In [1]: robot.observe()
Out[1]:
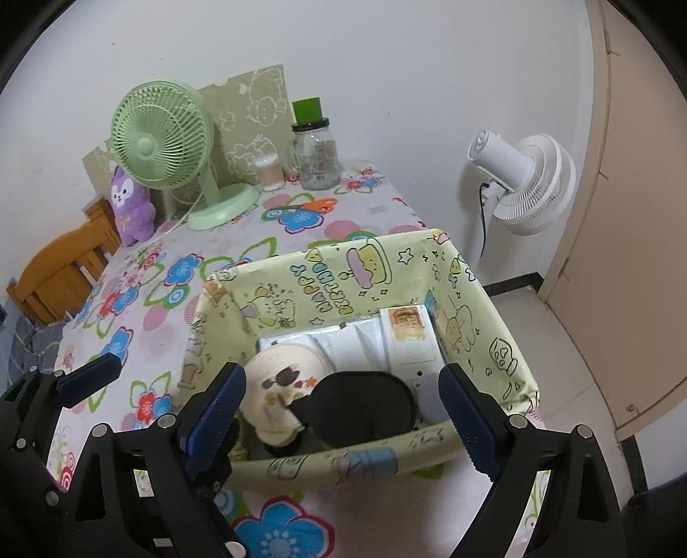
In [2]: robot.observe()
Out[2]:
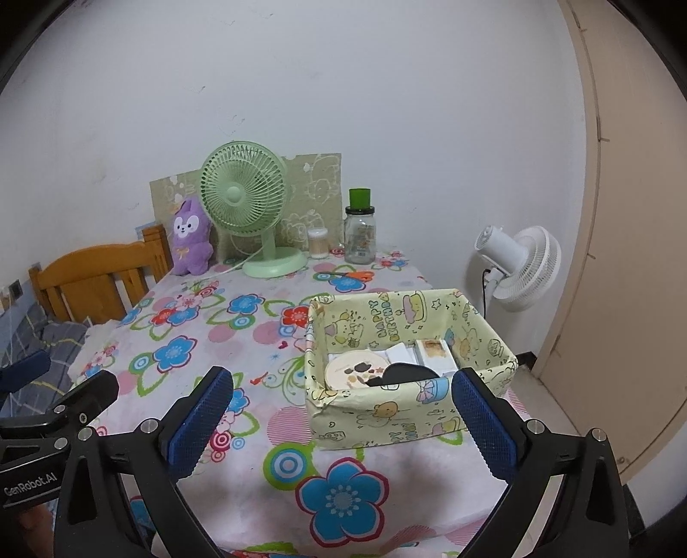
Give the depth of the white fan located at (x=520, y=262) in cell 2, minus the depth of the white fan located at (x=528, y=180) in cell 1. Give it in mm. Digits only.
182

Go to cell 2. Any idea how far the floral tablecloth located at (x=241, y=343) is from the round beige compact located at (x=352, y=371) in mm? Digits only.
211

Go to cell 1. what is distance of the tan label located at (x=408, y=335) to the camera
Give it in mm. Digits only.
217

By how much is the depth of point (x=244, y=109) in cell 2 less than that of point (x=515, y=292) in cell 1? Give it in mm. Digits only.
596

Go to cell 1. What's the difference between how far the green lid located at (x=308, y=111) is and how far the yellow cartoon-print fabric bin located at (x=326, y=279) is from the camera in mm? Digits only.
176

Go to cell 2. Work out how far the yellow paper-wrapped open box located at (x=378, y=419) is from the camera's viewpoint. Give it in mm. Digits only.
205

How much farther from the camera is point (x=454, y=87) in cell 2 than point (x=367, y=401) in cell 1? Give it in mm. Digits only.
411

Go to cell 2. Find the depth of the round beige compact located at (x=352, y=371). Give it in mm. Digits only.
280

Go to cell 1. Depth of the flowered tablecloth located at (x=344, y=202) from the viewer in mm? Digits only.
450

